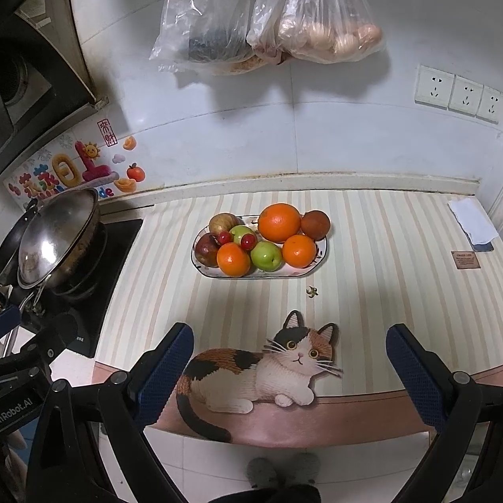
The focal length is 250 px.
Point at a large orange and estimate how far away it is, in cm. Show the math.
Location: (280, 220)
Edges: (261, 233), (297, 210)
Size in the image = √((297 − 261)² + (233 − 210)²) = 43 px
Real size ≈ 8.3 cm
Depth = focal length × real size / size in the image = 250 × 8.3 / 43 = 48.3 cm
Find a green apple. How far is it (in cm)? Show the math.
Location: (267, 254)
Edges: (256, 245), (278, 267)
Size in the image = √((278 − 256)² + (267 − 245)²) = 31 px
Real size ≈ 5.6 cm
Depth = focal length × real size / size in the image = 250 × 5.6 / 31 = 45.2 cm
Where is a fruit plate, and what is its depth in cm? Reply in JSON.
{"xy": [285, 270], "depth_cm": 45.9}
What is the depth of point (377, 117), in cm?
44.5
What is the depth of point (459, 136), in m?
0.444
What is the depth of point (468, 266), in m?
0.440
